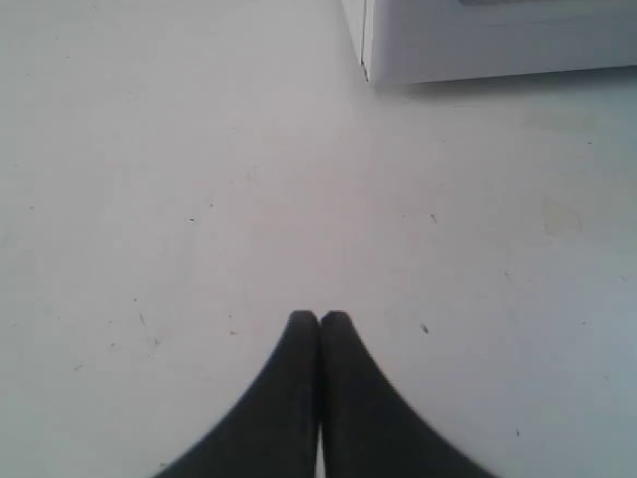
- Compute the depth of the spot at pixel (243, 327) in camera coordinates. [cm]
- 26.2 cm
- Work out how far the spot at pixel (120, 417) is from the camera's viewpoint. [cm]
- 23.5 cm
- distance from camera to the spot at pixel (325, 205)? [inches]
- 12.5 in
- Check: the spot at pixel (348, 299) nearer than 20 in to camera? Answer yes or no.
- yes
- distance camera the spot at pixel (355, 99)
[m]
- 0.398 m
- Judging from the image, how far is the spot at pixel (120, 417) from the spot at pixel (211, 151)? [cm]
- 18.3 cm
